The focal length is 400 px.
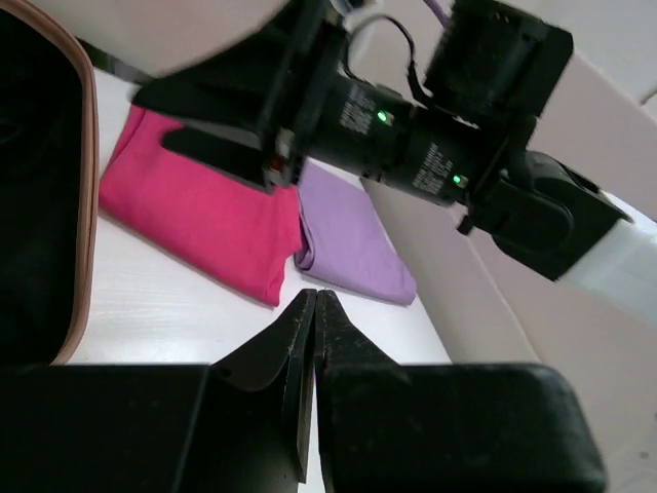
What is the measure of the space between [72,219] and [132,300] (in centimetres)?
10.3

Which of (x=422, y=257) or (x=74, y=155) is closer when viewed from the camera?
(x=74, y=155)

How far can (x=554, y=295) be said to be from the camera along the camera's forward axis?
74.4 centimetres

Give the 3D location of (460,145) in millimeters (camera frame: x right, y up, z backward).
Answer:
(77, 64, -240)

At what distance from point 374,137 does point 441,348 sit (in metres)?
0.662

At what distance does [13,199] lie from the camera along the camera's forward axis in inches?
13.73

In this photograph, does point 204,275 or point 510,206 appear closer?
point 510,206

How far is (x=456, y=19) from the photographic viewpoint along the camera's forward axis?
217 millimetres

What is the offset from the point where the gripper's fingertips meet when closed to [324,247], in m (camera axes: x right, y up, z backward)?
(-0.005, 0.025, -0.516)

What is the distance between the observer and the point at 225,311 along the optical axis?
0.486 m

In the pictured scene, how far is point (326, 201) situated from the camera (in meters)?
0.773

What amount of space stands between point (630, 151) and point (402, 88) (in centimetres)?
44.0

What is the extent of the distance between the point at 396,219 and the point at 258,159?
0.758 meters

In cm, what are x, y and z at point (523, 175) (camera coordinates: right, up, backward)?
(10.9, 4.4, -22.7)

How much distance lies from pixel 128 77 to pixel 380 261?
1.834 feet

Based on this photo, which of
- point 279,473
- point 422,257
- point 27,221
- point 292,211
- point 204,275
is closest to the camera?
point 279,473

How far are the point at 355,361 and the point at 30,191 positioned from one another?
1.307 ft

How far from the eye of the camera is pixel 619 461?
655mm

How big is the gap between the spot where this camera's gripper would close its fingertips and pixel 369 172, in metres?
0.129

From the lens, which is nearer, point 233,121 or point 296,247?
point 233,121

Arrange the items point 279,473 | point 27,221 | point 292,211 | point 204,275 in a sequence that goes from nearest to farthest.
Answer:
point 279,473 → point 27,221 → point 204,275 → point 292,211

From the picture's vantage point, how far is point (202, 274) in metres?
0.495

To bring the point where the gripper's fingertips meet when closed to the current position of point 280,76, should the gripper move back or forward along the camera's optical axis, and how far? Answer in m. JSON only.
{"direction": "forward", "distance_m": 0.064}

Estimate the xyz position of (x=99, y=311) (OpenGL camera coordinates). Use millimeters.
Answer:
(-221, -56, -378)

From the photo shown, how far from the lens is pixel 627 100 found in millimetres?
686

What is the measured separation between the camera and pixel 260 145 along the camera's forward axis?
8.63 inches

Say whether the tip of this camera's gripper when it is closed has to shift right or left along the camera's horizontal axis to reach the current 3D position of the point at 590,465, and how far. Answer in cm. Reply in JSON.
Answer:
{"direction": "right", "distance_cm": 2.5}
